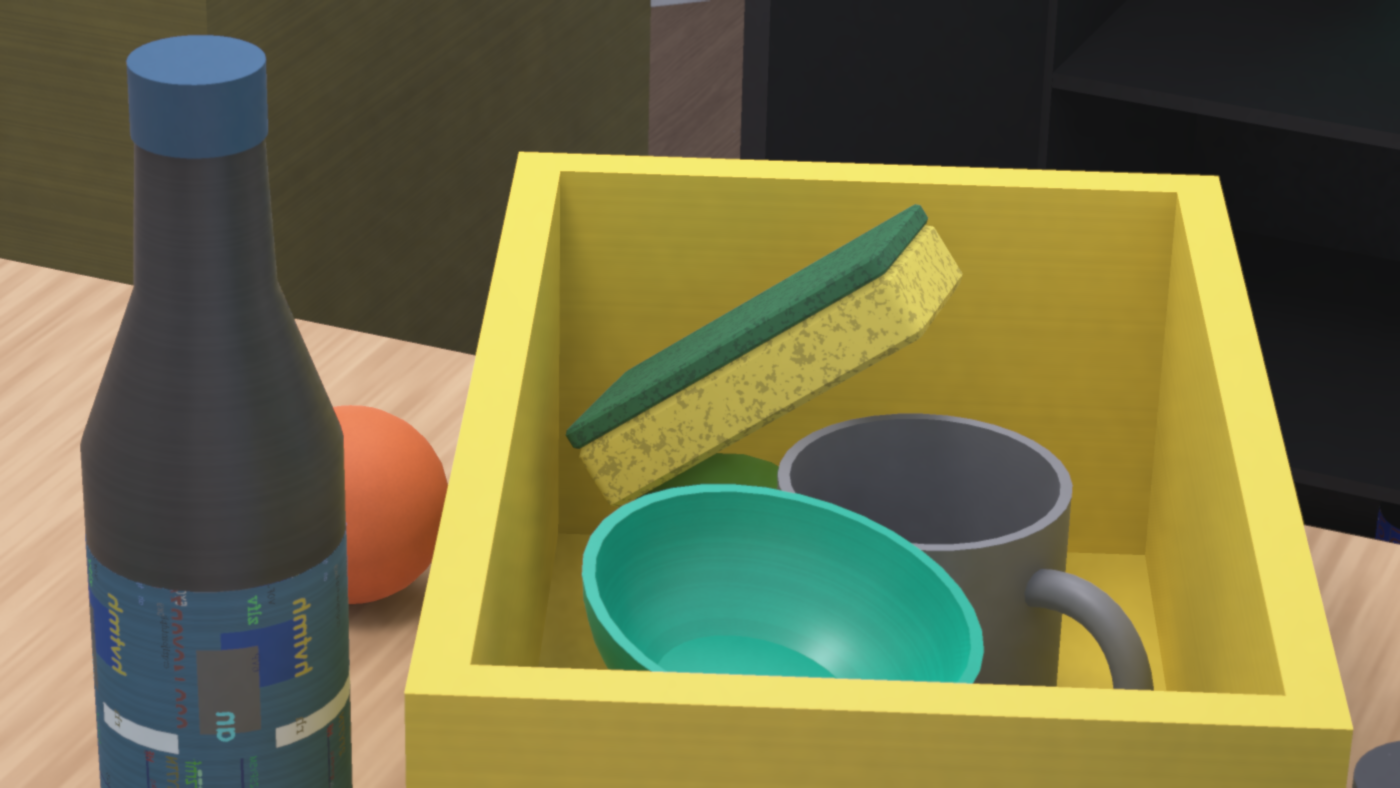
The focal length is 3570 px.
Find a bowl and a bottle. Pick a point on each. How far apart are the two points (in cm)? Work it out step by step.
Bowl: at (771, 591), depth ≈ 86.2 cm
Bottle: at (213, 465), depth ≈ 78.9 cm
Difference in the image plane ≈ 12.9 cm
Depth difference = 86.2 - 78.9 = 7.3 cm
Total distance = √(difference in the image plane² + depth difference²) = √(12.9² + 7.3²) = 14.8 cm
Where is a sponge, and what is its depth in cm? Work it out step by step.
Location: (766, 357)
Edge pixels: (584, 463), (949, 252)
Size in the image = √((949 - 584)² + (463 - 252)²) = 422 px
Actual size ≈ 11.5 cm
Depth = focal length × actual size / size in the image = 3570 × 11.5 / 422 = 97.3 cm
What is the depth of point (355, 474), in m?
0.996
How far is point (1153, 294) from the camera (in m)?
1.021
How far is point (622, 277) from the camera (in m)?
1.025
